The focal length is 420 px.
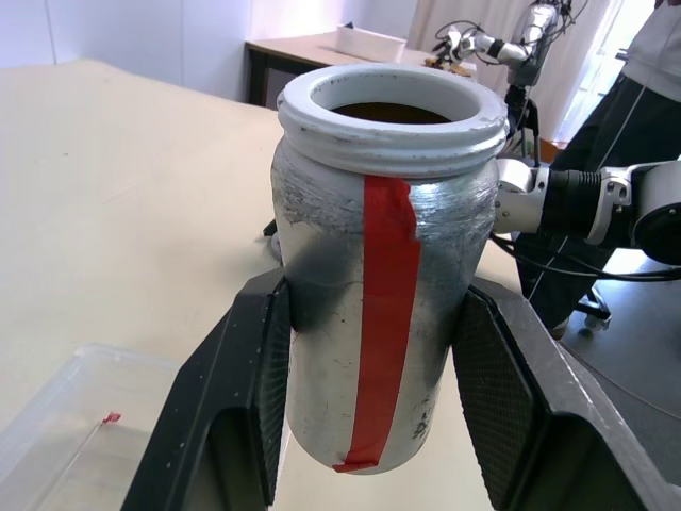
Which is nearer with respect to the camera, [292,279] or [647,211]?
[292,279]

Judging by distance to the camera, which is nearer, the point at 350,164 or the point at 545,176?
the point at 350,164

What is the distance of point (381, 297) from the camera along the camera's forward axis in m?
0.073

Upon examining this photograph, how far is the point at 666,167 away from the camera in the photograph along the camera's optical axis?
12.54 inches

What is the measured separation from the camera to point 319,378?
89 mm

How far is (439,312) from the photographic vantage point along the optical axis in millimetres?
77

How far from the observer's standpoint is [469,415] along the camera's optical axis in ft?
0.260

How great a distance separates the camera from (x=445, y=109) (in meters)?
0.083

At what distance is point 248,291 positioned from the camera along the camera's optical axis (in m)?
0.081

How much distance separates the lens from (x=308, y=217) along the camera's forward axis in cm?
7.0

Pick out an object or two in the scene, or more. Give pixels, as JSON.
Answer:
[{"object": "clear plastic box", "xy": [75, 426]}]

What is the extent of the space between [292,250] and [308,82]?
1.23 inches

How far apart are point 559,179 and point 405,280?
32.3cm

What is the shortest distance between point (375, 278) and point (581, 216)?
0.328 m

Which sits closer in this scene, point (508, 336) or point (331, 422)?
point (508, 336)

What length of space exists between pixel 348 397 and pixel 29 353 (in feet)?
0.671

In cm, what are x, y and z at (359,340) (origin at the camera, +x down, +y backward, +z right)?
(1.6, -8.0, 0.3)

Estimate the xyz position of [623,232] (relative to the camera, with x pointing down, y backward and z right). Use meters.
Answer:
(-0.018, -0.333, 0.225)
